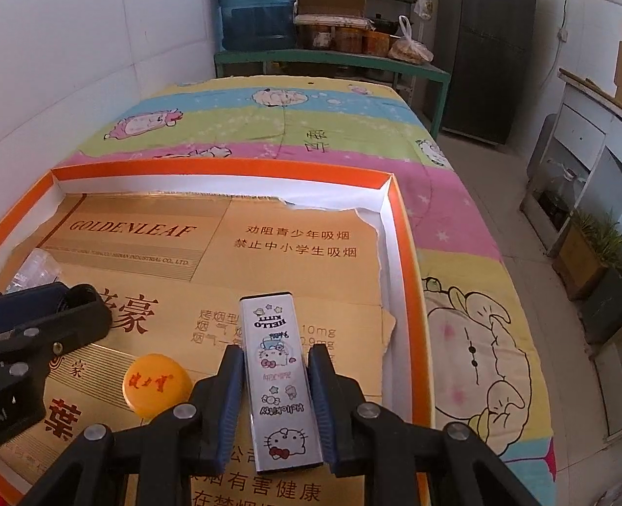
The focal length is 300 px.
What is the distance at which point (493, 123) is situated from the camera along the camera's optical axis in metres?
1.741

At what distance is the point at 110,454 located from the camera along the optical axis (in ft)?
0.169

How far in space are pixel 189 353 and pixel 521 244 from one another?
1.368m

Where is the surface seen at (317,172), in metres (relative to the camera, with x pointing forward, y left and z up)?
(0.199, -0.005, 0.054)

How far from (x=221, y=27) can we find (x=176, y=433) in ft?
3.919

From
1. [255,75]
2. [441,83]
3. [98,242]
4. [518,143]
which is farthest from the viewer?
[518,143]

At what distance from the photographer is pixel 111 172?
20.3 cm

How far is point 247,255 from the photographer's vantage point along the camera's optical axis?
0.564 ft

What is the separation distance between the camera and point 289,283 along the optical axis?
0.520 feet

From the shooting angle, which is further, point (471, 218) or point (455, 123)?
point (455, 123)

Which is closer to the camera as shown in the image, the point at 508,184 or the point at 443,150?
the point at 508,184

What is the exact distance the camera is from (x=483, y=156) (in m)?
1.683

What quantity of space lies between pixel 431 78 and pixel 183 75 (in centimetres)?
78.6

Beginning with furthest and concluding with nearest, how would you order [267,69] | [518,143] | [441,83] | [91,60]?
[518,143], [267,69], [441,83], [91,60]

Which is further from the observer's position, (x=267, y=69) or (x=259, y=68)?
(x=267, y=69)

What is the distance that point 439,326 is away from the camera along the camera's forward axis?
151 millimetres

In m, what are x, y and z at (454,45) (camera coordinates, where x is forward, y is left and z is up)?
(1.420, -0.951, 1.327)

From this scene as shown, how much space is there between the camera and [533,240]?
110.7 centimetres

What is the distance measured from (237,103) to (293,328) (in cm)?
38.6

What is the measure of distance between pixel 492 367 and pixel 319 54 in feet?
3.331

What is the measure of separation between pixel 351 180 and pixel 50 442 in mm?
236

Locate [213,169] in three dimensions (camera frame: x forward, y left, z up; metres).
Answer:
(0.202, 0.068, 0.061)

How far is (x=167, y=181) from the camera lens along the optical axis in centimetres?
20.8
